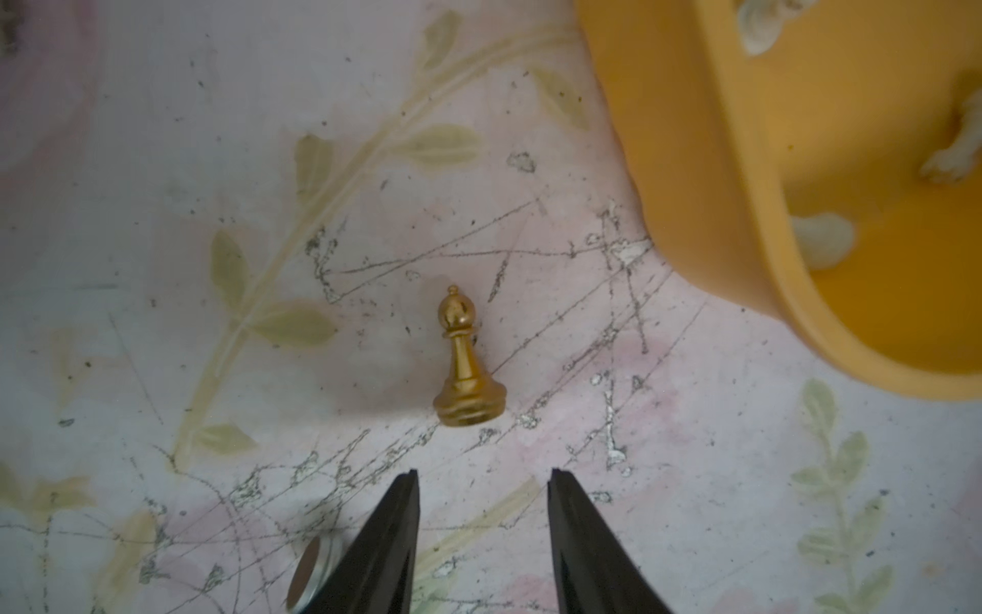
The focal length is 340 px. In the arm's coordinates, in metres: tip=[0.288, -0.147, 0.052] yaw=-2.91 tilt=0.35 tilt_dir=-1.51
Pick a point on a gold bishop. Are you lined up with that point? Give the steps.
Gold bishop: pixel (466, 367)
Spot straight below the gripper: (478, 424)
Error right in the picture ≈ -0.004 m
Error up in the picture ≈ 0.026 m
Picture right, in the arm's axes = (cos(yaw), sin(yaw)) = (cos(-2.91), sin(-2.91)) = (-0.973, -0.230)
Picture up, in the arm's axes = (-sin(yaw), cos(yaw)) = (0.230, -0.973)
Move = error right × picture right + error up × picture up = -0.004 × (-0.973, -0.230) + 0.026 × (0.230, -0.973) = (0.010, -0.024) m
New position = tip + move = (0.288, -0.147) + (0.010, -0.024) = (0.298, -0.171) m
Length of the move = √(0.010² + (-0.024)²) = 0.026 m
Lined up (within 0.02 m)? 0.026 ≥ 0.02, so no
